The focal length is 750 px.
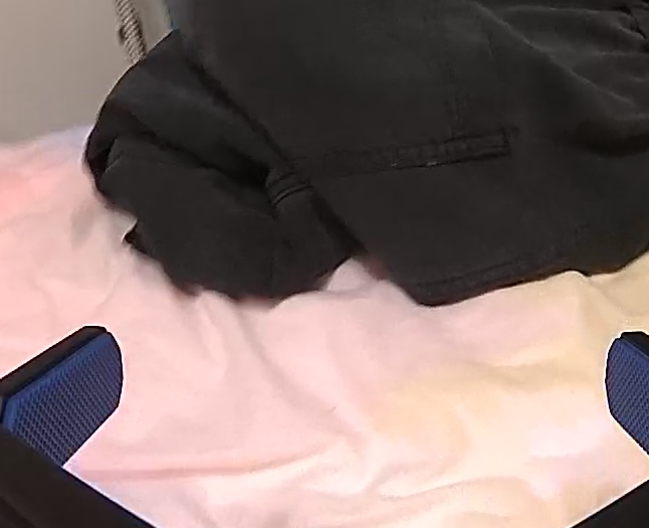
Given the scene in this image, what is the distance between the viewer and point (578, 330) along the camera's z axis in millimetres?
301

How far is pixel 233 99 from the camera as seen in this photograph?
0.379 meters

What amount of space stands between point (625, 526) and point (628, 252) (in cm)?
28.2

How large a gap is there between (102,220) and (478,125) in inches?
9.49

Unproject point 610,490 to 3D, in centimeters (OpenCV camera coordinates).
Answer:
(9.7, 8.1, 24.0)

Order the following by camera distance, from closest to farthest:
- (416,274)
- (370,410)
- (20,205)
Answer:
(370,410) < (416,274) < (20,205)

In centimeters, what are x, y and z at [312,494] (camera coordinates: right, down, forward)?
(-0.5, 8.5, 27.0)

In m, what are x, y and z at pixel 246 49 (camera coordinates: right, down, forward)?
(-0.039, -0.105, 0.362)

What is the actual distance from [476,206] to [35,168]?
13.56 inches

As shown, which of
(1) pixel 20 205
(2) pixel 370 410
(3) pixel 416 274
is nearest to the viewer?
(2) pixel 370 410

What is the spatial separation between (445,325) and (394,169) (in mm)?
74

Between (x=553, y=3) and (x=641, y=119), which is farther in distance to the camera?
(x=553, y=3)

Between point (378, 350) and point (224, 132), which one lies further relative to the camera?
point (224, 132)

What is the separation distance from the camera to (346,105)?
13.47 inches

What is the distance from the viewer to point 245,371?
0.331m

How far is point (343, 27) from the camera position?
350 mm

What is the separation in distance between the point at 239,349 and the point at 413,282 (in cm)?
8.5

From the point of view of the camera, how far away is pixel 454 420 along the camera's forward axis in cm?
28.1

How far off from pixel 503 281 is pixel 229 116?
0.162 metres

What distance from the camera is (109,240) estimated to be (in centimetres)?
43.2

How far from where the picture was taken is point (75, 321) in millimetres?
381

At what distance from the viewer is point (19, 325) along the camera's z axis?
0.385m

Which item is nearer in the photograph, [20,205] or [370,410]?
[370,410]
